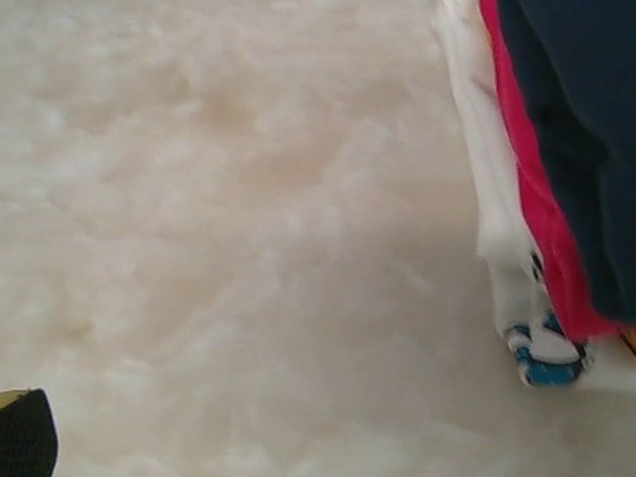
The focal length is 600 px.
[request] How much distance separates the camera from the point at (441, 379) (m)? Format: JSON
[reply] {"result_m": 0.224}
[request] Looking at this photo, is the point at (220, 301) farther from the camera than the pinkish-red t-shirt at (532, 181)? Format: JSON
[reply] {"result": true}
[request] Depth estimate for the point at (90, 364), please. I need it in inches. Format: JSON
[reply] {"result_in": 10.1}
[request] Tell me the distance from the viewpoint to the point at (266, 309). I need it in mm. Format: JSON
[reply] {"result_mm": 254}
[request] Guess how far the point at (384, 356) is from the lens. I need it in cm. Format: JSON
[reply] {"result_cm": 23.4}
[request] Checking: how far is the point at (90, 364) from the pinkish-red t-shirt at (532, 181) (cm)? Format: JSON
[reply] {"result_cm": 19.0}
